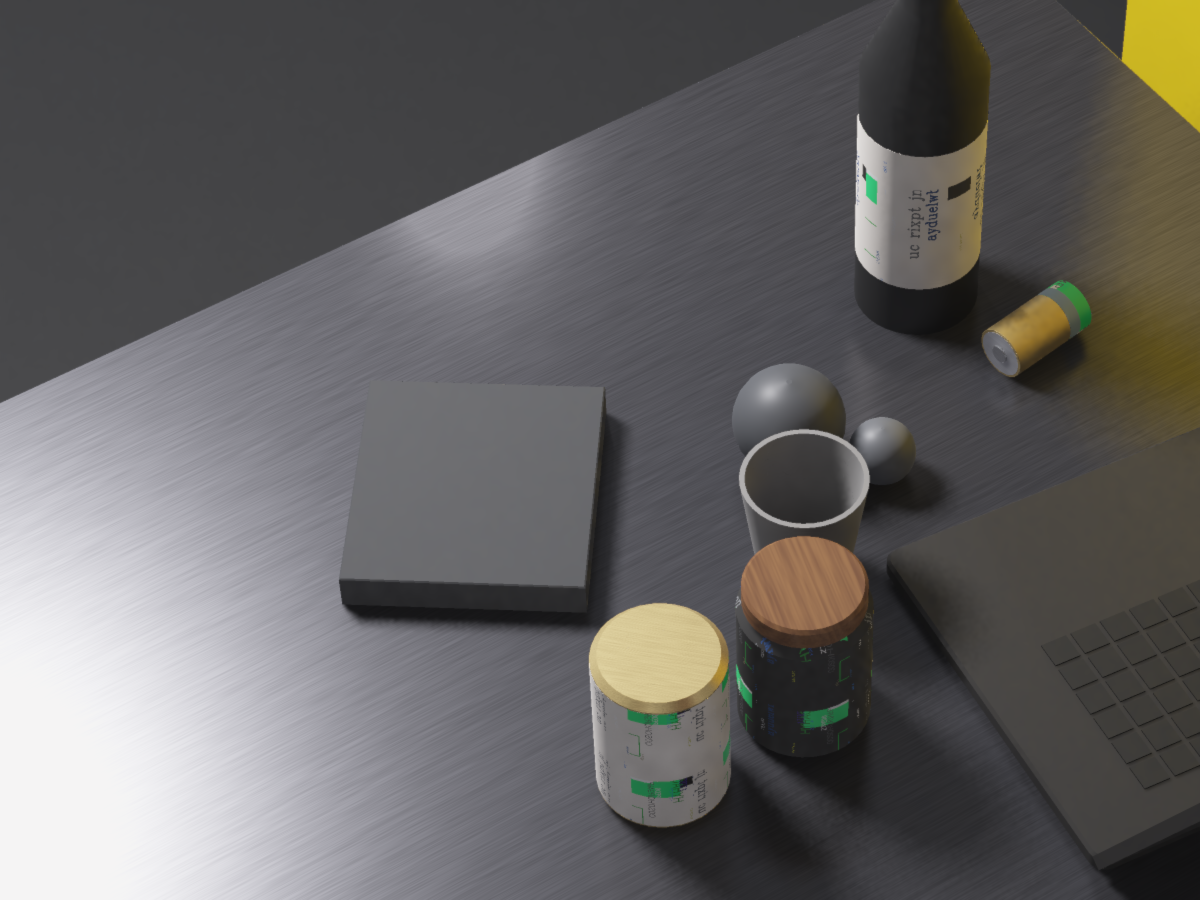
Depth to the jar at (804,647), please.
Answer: 1.93 m
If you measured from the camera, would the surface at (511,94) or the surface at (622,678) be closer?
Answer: The surface at (622,678)
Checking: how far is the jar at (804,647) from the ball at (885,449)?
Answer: 0.21 m
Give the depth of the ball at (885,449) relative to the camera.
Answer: 2.10 m
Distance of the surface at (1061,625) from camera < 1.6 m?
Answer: Nope
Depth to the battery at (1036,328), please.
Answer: 2.17 m
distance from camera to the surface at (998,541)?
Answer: 2.08 m
